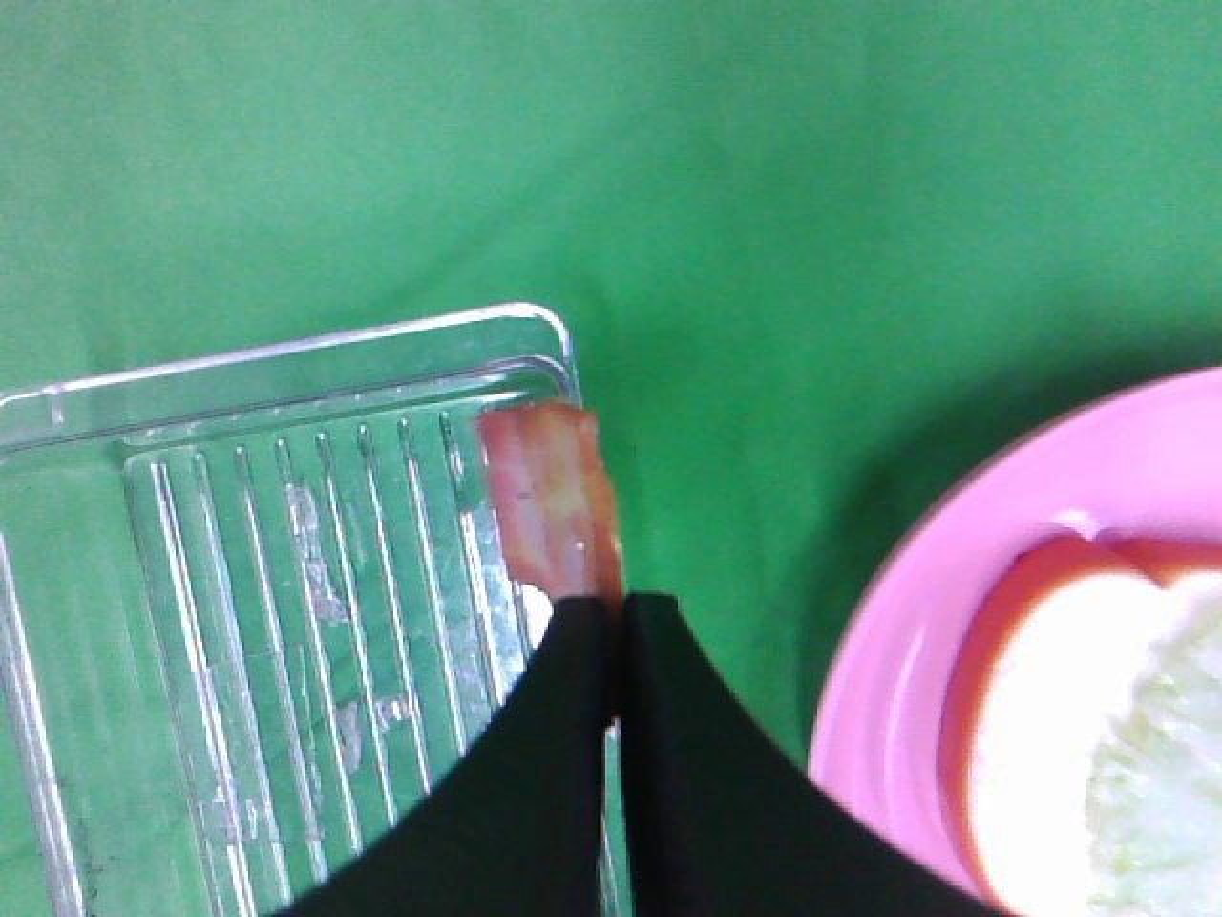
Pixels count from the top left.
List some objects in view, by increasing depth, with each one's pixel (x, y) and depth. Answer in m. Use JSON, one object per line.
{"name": "white bread slice", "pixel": [1056, 652], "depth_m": 0.220}
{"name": "pink plate", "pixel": [1144, 459], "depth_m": 0.222}
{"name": "clear plastic tray", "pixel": [256, 604], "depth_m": 0.251}

